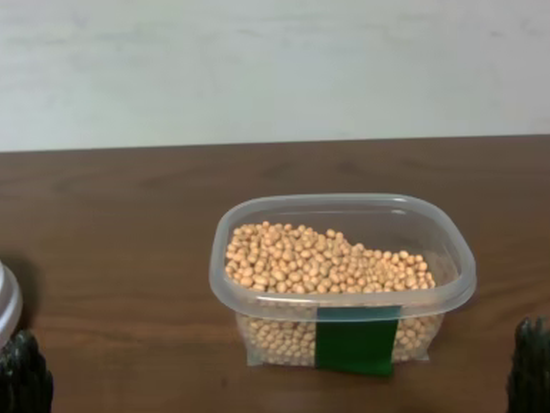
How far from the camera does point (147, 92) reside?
1.866ft

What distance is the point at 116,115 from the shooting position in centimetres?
58.4

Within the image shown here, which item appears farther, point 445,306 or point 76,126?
point 76,126

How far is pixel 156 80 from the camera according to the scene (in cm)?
56.1

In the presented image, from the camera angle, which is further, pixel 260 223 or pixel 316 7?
pixel 316 7

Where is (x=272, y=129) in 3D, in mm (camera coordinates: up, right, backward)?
(99, -4, -599)

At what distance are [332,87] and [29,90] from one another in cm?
37.1

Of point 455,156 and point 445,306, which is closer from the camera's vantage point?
point 445,306

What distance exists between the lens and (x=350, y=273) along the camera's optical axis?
0.286 meters

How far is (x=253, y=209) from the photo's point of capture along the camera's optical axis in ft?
1.080

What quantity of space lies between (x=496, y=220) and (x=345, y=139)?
230mm

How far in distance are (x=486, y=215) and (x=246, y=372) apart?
0.943ft

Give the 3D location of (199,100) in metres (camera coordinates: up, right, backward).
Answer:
(0.131, -0.094, -0.577)

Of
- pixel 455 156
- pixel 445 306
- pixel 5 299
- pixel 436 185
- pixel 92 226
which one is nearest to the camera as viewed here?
pixel 445 306

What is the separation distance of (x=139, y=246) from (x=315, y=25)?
31.7 cm

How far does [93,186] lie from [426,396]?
1.359ft

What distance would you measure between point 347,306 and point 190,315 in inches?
5.75

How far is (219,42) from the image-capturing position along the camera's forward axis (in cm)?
54.0

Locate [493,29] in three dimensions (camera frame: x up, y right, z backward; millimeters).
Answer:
(206, 254, -541)

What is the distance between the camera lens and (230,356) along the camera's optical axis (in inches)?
12.13

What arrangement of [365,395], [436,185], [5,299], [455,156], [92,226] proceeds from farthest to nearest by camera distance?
[455,156], [436,185], [92,226], [5,299], [365,395]

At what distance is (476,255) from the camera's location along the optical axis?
0.395m

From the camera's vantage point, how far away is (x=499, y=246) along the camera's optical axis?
40.5 centimetres
